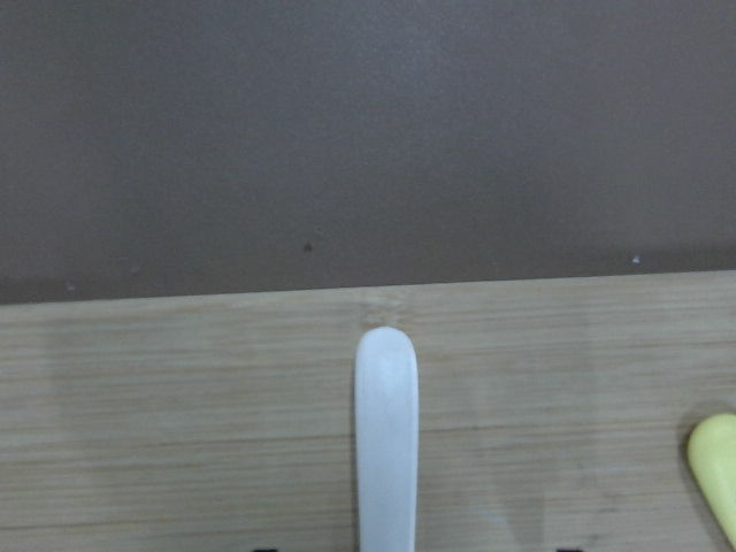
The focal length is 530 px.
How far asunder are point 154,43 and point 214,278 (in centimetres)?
7.4

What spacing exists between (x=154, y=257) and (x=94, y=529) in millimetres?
82

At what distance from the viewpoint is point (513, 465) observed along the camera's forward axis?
0.156 metres

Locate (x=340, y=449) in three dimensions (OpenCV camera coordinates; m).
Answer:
(-0.008, 0.051, 0.156)

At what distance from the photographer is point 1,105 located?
0.161 metres

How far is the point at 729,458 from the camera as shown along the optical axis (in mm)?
149

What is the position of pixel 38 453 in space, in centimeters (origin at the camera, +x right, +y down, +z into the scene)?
(-9.6, 5.2, 15.3)

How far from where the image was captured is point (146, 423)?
0.154 m

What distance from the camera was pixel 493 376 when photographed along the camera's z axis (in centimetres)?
15.6

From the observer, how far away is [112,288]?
0.165 meters

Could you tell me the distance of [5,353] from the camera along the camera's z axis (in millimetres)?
150

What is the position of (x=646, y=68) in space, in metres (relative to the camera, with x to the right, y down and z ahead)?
(0.088, -0.065, 0.168)

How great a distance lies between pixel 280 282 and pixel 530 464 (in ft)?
0.306

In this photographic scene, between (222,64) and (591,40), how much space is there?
0.115m

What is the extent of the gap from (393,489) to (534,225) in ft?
0.299

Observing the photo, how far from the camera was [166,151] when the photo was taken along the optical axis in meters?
0.164

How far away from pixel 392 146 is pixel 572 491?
4.62 inches

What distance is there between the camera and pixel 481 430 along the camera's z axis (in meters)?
0.156
